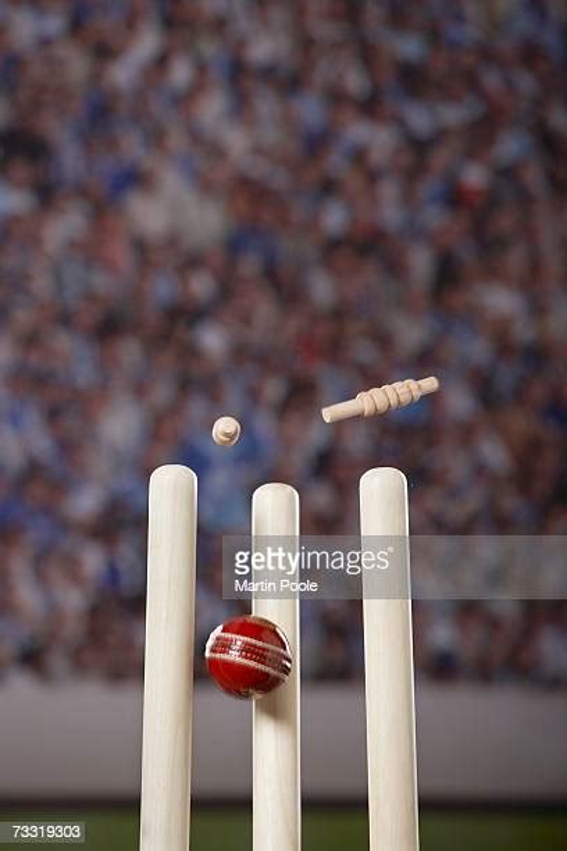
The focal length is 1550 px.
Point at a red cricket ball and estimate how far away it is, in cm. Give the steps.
Location: (248, 657)
Edge pixels: (204, 650), (291, 663)
Size in the image = √((291 - 204)² + (663 - 650)²) = 88 px
True size ≈ 7.0 cm
Depth = focal length × true size / size in the image = 1550 × 7.0 / 88 = 123.3 cm
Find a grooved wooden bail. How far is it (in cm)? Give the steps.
Location: (381, 399)
Edge pixels: (323, 416), (438, 383)
Size in the image = √((438 - 323)² + (416 - 383)²) = 120 px
True size ≈ 10.6 cm
Depth = focal length × true size / size in the image = 1550 × 10.6 / 120 = 136.9 cm
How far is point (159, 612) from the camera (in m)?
1.266
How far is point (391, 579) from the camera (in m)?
1.264
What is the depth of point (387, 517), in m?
1.264
